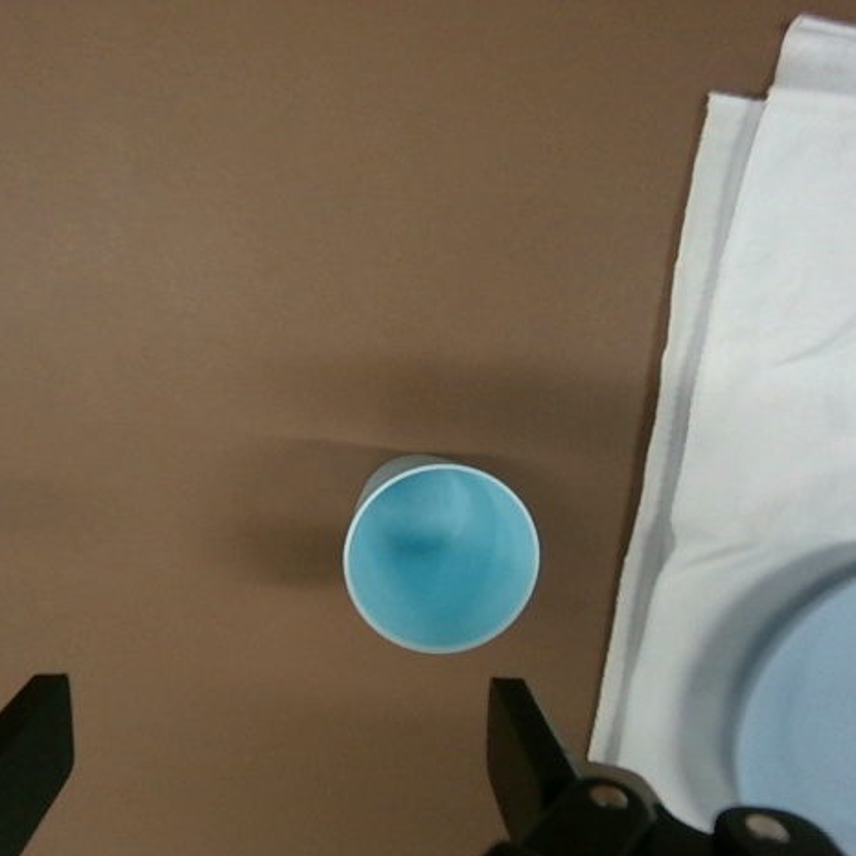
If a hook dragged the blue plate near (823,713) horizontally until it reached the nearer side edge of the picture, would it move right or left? right
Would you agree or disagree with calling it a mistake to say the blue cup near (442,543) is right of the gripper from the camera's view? disagree
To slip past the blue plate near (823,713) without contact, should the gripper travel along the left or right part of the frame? left
